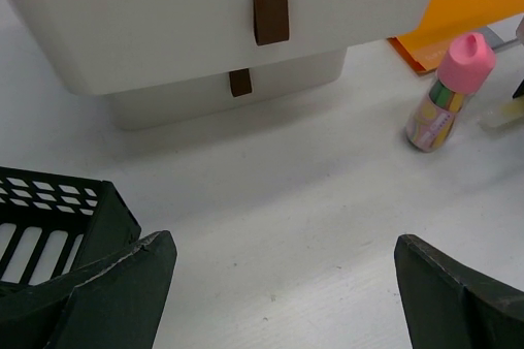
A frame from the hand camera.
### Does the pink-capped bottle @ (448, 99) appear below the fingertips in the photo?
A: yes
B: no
B

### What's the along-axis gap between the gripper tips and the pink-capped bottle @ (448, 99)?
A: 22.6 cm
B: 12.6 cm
A

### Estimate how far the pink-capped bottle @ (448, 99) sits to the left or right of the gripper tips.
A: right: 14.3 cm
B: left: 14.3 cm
A

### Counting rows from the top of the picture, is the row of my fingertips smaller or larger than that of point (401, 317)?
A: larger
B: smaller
B

